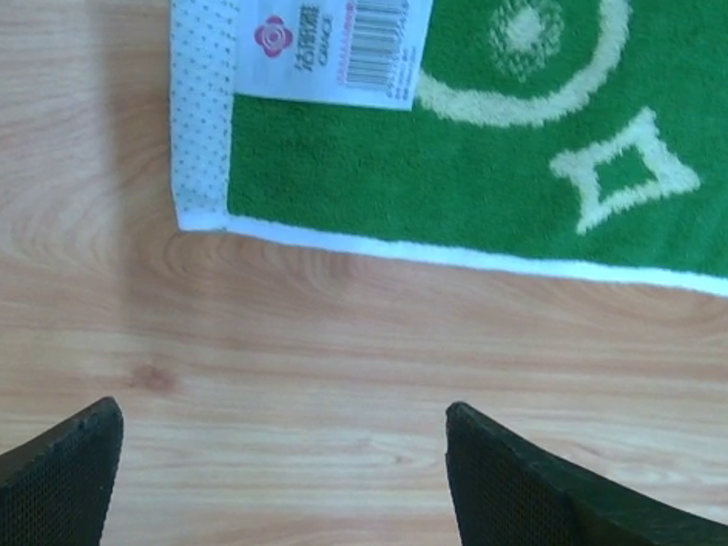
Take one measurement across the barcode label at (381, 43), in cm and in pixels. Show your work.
Physical size ~ 1.4 cm
Opposite edges: (350, 39), (402, 46)
Size in pixels = sqrt((402 - 350)**2 + (46 - 39)**2) = 52 px
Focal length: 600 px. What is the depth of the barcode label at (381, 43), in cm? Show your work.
Distance = focal length * physical size / size in pixels = 600 * 1.4 / 52 = 16.2 cm
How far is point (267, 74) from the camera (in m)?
0.157
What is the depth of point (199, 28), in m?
0.151
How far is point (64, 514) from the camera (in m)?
0.112
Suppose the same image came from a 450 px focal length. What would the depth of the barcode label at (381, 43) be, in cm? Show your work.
Distance = focal length * physical size / size in pixels = 450 * 1.4 / 52 = 12.1 cm
